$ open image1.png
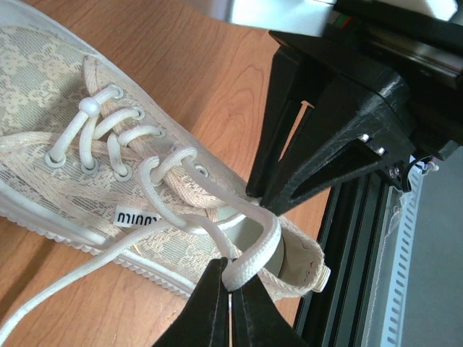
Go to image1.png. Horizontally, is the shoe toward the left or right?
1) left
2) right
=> 1
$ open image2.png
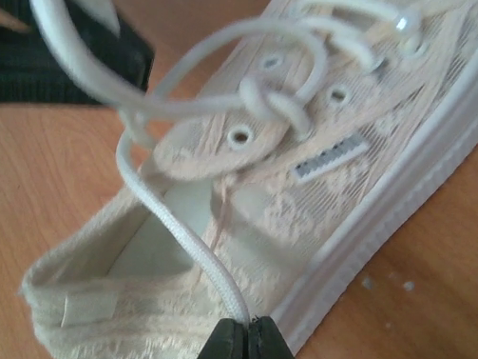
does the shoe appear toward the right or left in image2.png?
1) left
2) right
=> 2
